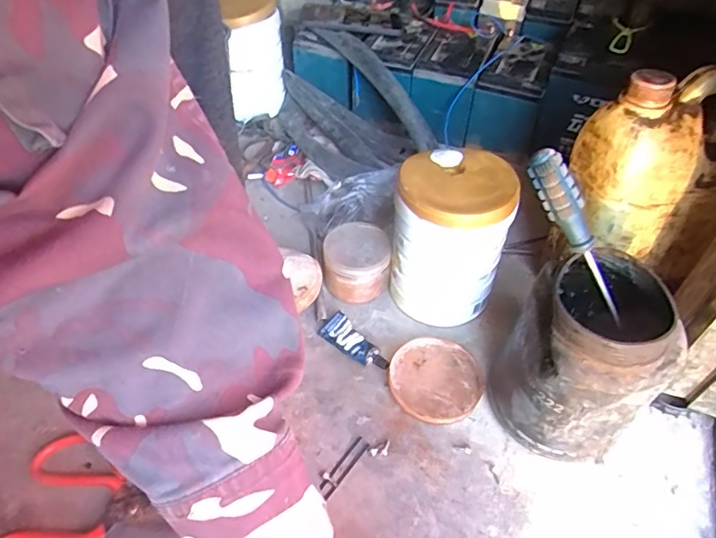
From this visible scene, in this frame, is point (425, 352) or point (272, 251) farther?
point (425, 352)

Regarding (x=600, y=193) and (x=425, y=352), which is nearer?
(x=600, y=193)

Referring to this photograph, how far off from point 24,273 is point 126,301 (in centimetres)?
4.6

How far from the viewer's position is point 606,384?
0.40 meters

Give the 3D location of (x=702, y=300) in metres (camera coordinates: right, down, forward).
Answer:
(0.309, 0.029, 0.461)

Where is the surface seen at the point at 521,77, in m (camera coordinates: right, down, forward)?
(0.241, -0.283, 0.757)

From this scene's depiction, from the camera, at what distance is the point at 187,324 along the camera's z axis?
0.26 metres

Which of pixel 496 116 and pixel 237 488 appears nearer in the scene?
pixel 237 488

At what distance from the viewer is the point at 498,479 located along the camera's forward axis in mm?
492

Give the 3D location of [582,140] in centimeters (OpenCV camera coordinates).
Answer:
(23.0, -13.2, 52.5)

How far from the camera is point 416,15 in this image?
2.926 feet

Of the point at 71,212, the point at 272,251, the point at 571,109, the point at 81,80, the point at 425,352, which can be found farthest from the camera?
the point at 571,109

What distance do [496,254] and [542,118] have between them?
0.990 ft

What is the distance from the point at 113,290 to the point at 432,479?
362 mm

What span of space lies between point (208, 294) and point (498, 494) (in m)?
0.36

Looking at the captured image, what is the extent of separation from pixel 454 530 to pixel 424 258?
267 mm

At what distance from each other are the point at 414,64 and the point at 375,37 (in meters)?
0.10

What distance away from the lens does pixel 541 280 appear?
491mm

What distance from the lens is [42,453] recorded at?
501mm

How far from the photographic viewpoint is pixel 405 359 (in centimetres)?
57.8

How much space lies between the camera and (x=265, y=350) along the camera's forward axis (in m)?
0.28

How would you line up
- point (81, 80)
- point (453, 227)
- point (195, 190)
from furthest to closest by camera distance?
point (453, 227) > point (195, 190) > point (81, 80)

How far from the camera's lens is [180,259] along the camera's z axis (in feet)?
0.89
